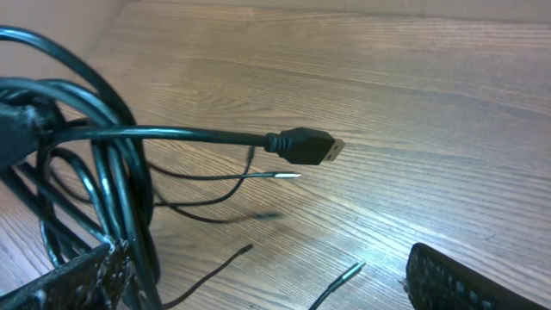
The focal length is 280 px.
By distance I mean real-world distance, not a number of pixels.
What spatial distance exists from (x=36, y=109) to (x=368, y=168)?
0.413 m

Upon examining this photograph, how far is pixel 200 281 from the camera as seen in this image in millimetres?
452

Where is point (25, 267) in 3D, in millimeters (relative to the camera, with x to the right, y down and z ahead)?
(-523, 240, 585)

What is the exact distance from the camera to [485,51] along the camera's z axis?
45.1 centimetres

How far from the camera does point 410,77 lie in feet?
1.561

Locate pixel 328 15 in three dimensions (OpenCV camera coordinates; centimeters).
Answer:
(11.7, -29.4, 59.1)

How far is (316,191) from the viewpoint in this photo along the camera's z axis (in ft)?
1.474

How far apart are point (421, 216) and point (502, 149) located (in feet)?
0.486

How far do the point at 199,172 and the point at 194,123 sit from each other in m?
0.117

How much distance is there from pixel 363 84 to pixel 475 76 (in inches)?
6.71

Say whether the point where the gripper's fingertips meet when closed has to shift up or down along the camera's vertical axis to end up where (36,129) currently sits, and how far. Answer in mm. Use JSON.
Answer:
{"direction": "up", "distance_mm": 44}

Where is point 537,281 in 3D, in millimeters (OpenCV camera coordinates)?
(308, 148, 324)

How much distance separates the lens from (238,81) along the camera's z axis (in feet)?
1.964

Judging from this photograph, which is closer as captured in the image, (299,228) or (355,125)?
(299,228)

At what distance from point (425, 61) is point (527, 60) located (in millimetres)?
138

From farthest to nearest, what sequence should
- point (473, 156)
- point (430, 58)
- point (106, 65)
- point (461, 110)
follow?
point (106, 65) → point (430, 58) → point (461, 110) → point (473, 156)

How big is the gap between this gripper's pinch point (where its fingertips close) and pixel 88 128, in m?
0.083

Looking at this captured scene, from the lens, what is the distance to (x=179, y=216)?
1.678ft

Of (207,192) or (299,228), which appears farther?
(207,192)

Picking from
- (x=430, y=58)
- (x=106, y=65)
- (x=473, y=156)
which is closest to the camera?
(x=473, y=156)

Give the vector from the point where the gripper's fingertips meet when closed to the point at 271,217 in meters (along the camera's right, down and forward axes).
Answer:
(-0.002, 0.069, 0.361)

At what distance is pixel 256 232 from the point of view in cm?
45.5

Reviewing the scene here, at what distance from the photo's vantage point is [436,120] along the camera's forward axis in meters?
0.433

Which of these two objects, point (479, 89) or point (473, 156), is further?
point (479, 89)

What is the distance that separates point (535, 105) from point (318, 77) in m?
0.328

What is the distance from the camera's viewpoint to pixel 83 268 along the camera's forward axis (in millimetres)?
74

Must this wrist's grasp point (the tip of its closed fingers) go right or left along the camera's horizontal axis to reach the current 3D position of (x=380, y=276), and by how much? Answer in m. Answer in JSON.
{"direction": "right", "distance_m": 0.146}
